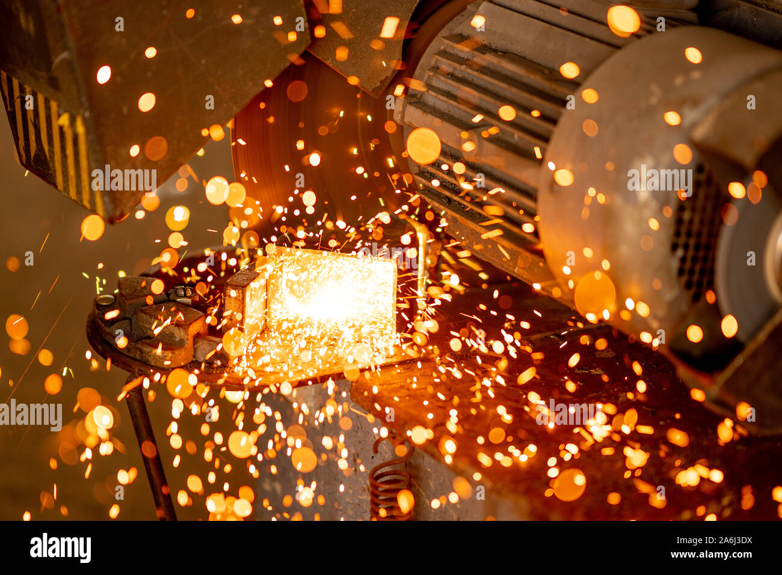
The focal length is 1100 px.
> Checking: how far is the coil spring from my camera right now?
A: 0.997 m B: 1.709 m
A
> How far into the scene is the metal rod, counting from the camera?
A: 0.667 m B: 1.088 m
B
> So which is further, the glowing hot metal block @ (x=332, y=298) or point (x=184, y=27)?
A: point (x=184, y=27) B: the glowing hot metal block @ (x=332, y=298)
B
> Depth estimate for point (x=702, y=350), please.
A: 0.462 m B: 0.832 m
B
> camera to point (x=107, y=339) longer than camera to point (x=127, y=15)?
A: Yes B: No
A
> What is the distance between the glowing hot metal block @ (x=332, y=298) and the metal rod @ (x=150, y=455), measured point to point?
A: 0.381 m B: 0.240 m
B
